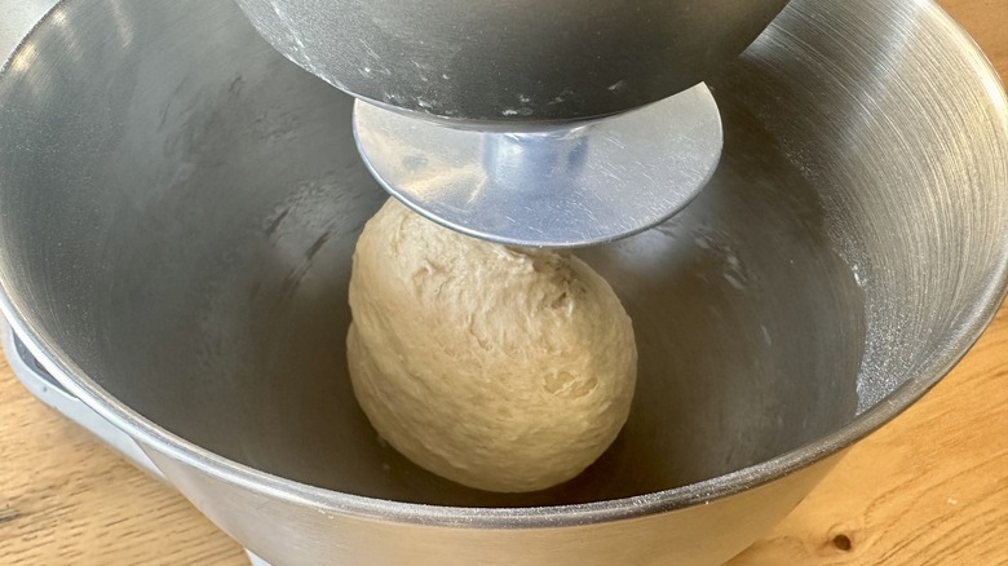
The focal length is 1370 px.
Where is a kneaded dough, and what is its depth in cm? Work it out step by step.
Location: (486, 354)
Opposite edges: (354, 269), (613, 437)
Apparent span = √((613 - 354)² + (437 - 269)²) = 309 px
True span ≈ 12.0 cm
Depth = focal length · true span / apparent span = 1370 · 12.0 / 309 = 53.2 cm
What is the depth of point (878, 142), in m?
0.516
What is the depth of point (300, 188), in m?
0.604
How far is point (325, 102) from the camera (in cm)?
59.5
